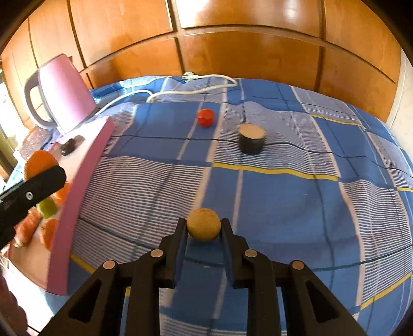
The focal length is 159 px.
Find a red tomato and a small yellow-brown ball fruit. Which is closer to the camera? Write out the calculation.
Red tomato: at (205, 118), depth: about 21.9 cm
Small yellow-brown ball fruit: at (204, 224), depth: about 10.4 cm
Compare the depths: 10.4 < 21.9
Closer to the camera: small yellow-brown ball fruit
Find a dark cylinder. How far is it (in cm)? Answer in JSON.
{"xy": [252, 142], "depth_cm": 17.2}
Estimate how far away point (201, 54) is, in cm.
32.5
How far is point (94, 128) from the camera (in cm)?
25.0
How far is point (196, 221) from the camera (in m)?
0.106
